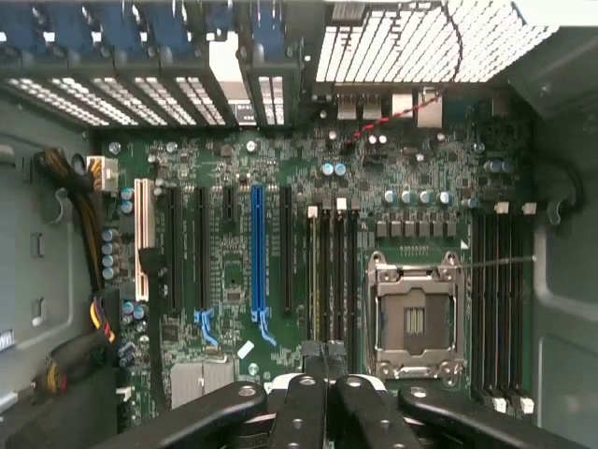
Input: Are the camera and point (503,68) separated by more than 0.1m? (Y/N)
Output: Y.
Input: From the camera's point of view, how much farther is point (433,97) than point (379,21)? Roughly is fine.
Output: It's 0.09m farther away.
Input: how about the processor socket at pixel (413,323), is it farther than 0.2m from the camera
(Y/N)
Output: Y.
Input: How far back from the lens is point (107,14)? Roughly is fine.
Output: Roughly 0.14m from the viewpoint.
